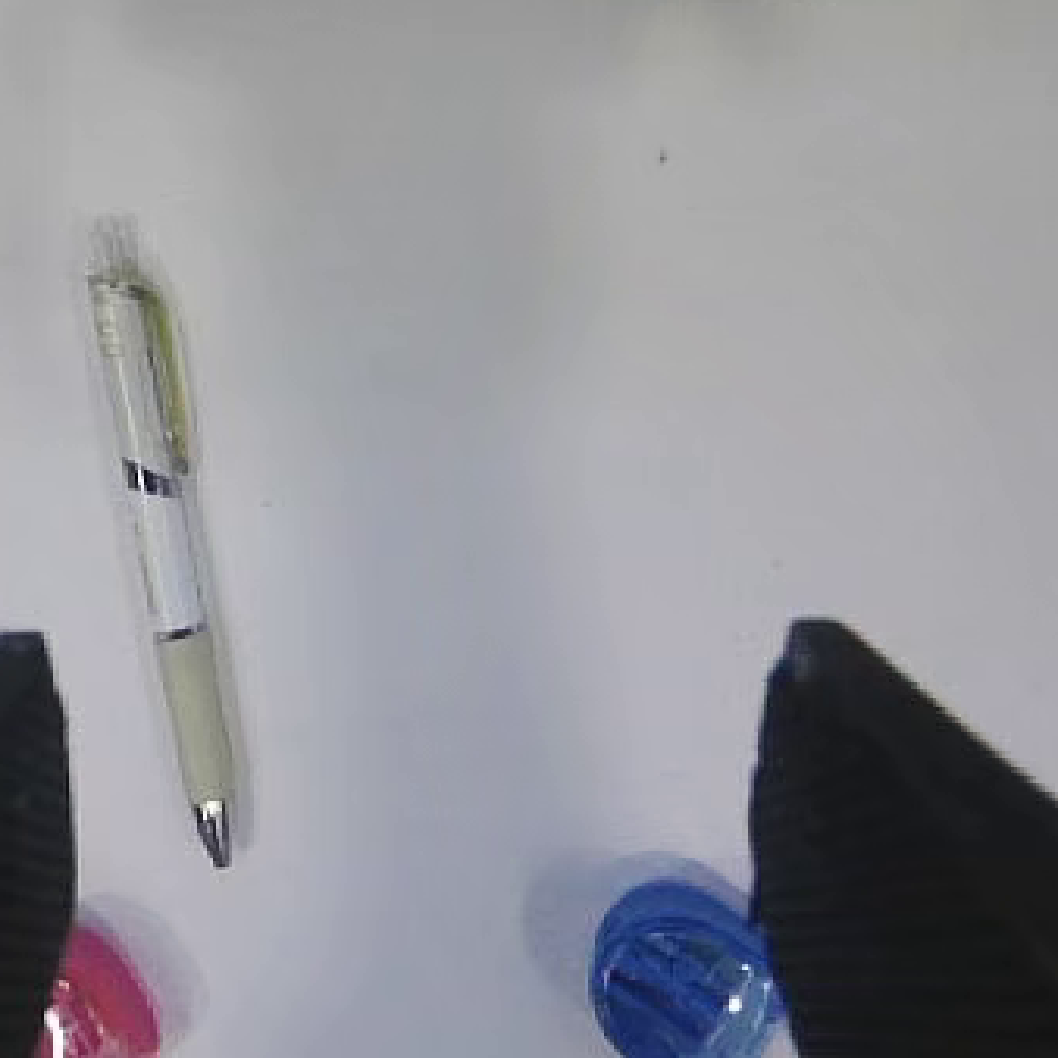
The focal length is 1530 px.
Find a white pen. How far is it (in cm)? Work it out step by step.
Location: (136, 330)
Edge pixels: (116, 224), (230, 859)
Size in the image = sqrt((230 - 116)^2 + (859 - 224)^2) = 645 px
Real size ≈ 14.9 cm
Distance from the camera = focal length * real size / size in the image = 1530 * 14.9 / 645 = 35.3 cm
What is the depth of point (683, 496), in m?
0.340
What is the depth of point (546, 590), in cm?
34.6
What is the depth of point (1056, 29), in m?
0.326
